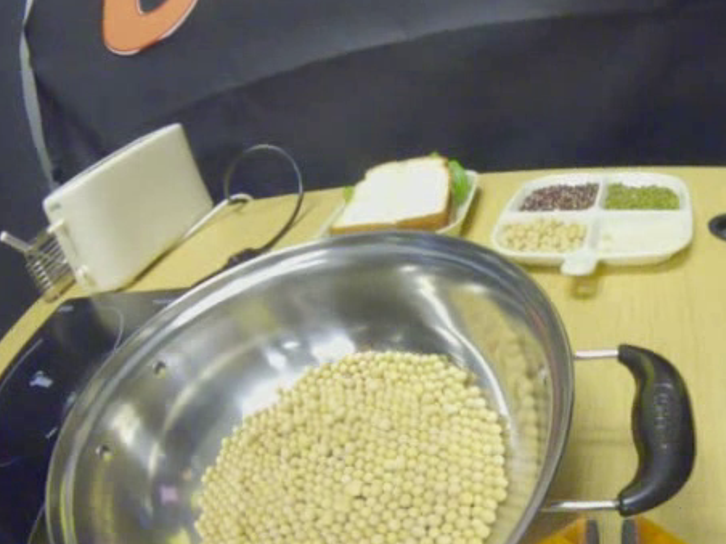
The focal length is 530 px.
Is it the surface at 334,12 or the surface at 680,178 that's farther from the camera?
The surface at 334,12.

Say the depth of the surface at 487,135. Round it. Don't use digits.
Sixty-eight centimetres.

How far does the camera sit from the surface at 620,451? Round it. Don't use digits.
Twenty-one centimetres.

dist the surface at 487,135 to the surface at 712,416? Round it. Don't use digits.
Fifty-six centimetres.

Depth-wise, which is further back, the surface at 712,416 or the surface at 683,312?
The surface at 683,312.

